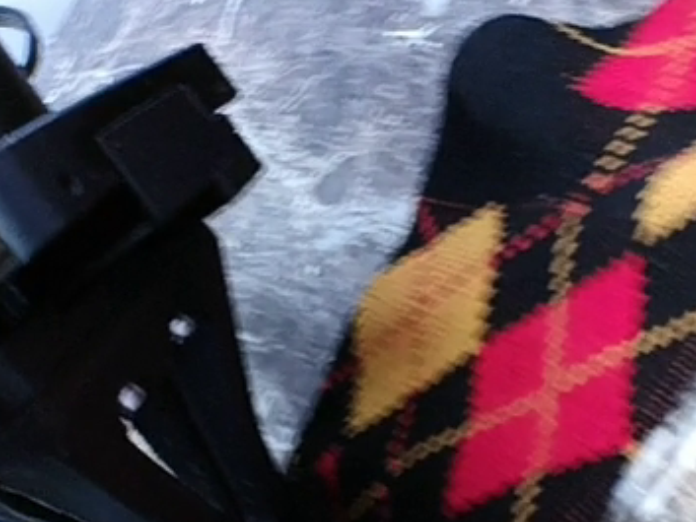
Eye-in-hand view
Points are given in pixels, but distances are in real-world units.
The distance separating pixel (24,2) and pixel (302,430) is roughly 62 cm.
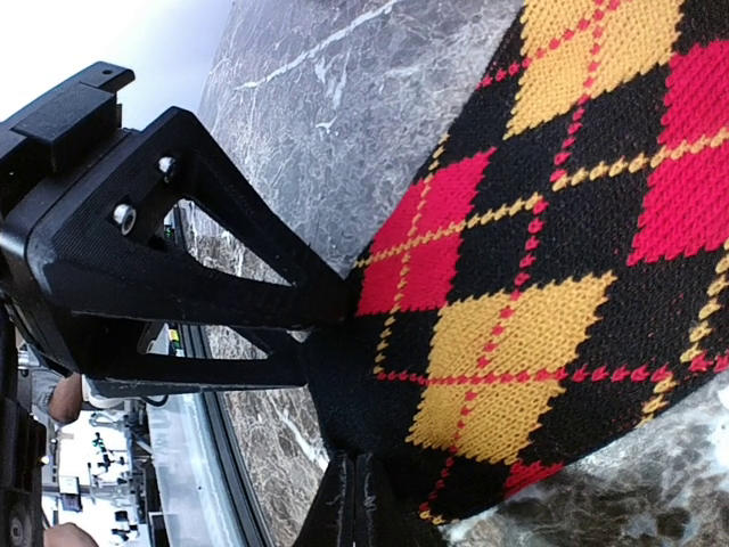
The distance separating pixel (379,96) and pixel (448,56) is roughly 3 cm.
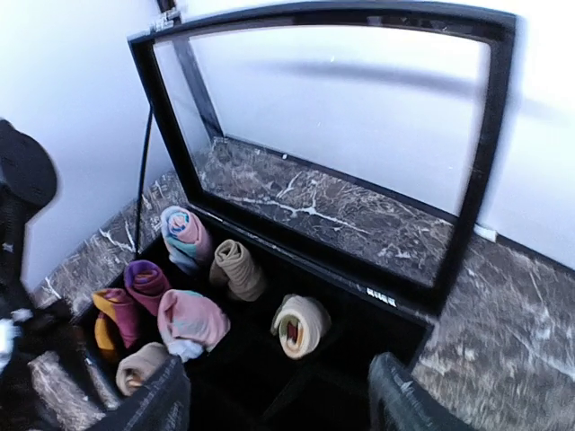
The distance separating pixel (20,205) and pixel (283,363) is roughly 29 cm.
